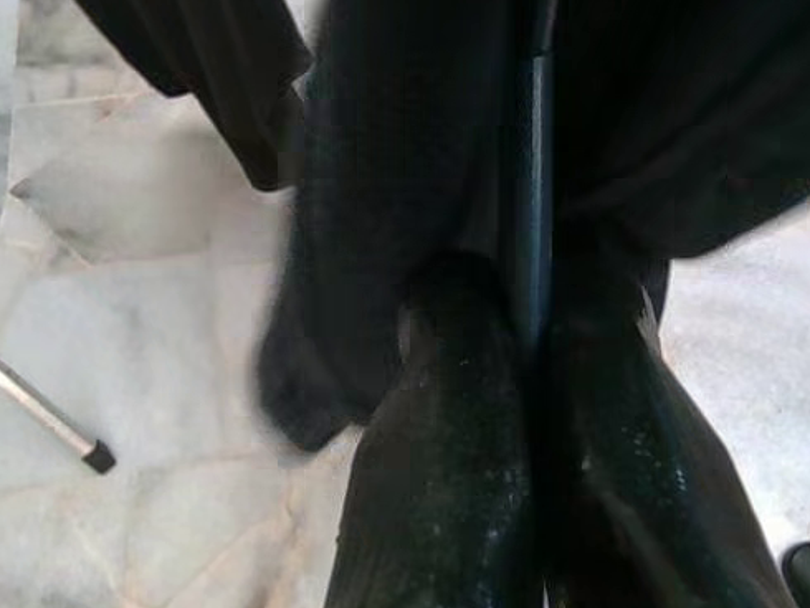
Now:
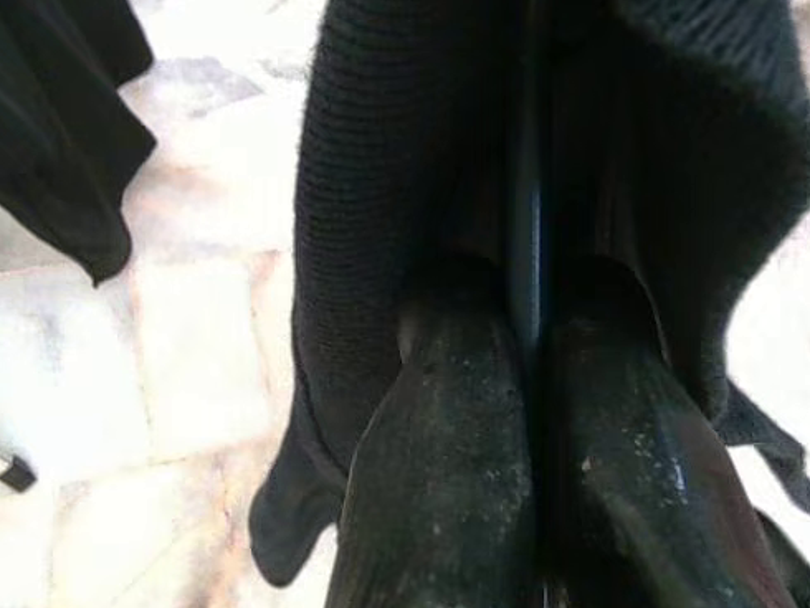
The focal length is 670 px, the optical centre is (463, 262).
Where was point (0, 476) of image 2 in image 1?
[85, 458]
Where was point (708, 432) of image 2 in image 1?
on the gripper
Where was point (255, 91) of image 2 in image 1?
hidden
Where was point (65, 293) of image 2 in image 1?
[148, 287]
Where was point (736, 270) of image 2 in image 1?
on the gripper
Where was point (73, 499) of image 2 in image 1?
[149, 485]
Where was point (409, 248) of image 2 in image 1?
on the gripper
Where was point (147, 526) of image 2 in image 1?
[216, 517]
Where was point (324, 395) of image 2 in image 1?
on the gripper
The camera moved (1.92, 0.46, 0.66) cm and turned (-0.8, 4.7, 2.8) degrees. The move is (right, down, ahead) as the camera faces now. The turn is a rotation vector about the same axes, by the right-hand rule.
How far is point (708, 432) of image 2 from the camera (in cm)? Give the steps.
Match in image 1: it moves with the camera, so can't triangulate
Depth by eye ≈ 6.1 cm
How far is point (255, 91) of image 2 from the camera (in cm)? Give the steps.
Match in image 1: hidden, so can't triangulate
Depth by eye ≈ 98.7 cm
